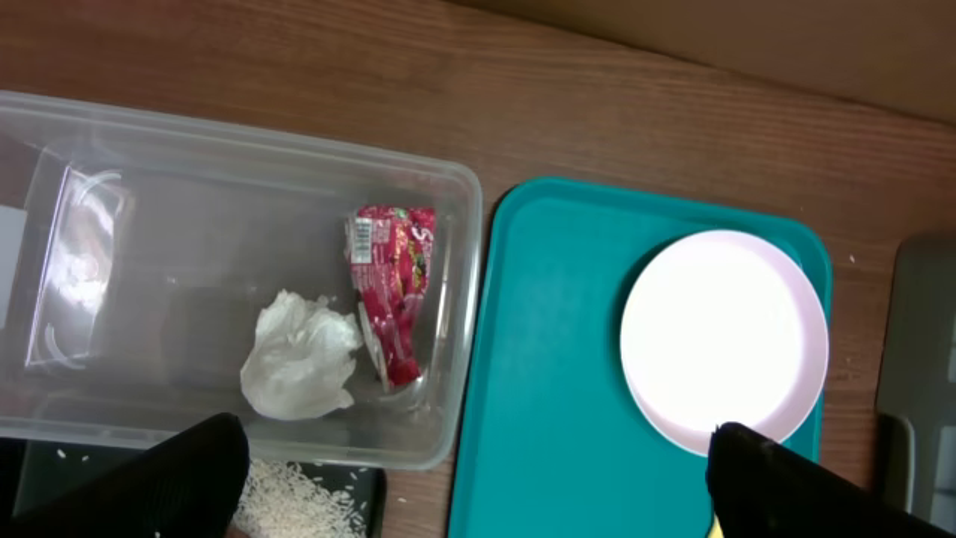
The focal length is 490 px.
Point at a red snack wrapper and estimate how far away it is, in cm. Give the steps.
Location: (390, 232)
Opposite edges: (384, 384), (392, 207)
Apparent size = √((392 - 384)² + (384 - 207)²) = 177 px
True size ≈ 13.0 cm
Distance from the camera = focal length · true size / apparent size = 490 · 13.0 / 177 = 36.0 cm
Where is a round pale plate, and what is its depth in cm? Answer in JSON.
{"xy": [725, 342], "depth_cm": 42.0}
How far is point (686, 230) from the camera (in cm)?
42.6
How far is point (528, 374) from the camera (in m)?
0.399
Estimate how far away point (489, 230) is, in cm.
40.4
